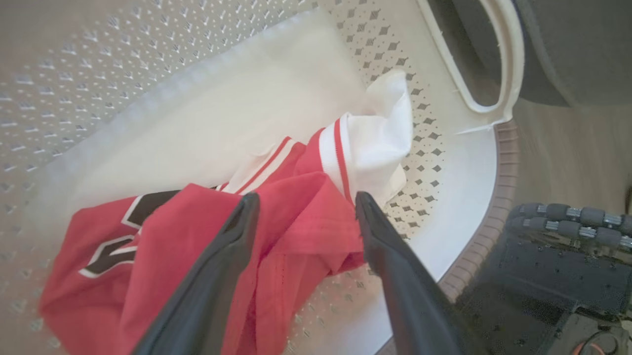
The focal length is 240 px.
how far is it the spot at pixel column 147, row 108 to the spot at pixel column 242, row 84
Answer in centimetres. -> They're about 7.1 cm apart.
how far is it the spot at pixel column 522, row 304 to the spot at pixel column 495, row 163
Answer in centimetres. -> They're about 23.7 cm apart.
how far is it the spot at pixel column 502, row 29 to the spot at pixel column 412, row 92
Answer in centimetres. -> They're about 7.2 cm apart.
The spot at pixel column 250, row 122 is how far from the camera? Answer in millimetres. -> The depth is 204 mm.
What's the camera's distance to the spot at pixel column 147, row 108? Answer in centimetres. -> Roughly 16.8 cm from the viewpoint.
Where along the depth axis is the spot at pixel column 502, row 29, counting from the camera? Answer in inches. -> About 4.9 in.
